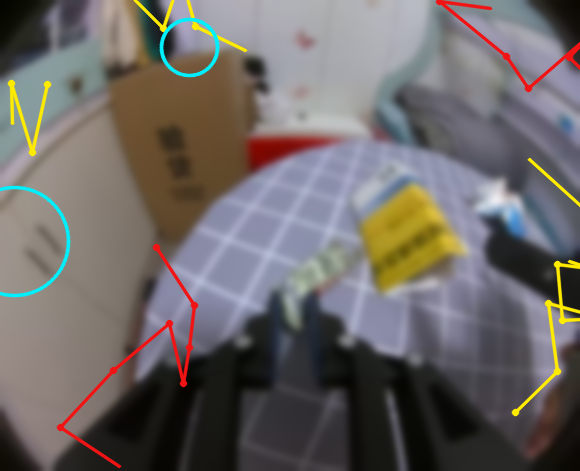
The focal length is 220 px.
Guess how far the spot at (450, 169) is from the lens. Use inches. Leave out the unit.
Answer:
10.4
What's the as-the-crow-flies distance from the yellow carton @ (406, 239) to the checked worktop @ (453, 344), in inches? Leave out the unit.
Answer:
3.3
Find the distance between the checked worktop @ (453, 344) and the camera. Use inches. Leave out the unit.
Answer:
4.3
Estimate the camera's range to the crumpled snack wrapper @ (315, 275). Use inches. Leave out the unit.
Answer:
5.1
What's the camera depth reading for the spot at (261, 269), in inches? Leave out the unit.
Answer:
5.7
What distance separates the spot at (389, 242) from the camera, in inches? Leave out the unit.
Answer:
5.5
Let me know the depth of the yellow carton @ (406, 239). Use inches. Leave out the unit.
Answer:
5.0
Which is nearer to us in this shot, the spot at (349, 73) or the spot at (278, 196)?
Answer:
spot at (278, 196)
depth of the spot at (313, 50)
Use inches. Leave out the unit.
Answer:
36.1
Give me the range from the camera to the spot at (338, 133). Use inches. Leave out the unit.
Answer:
41.8
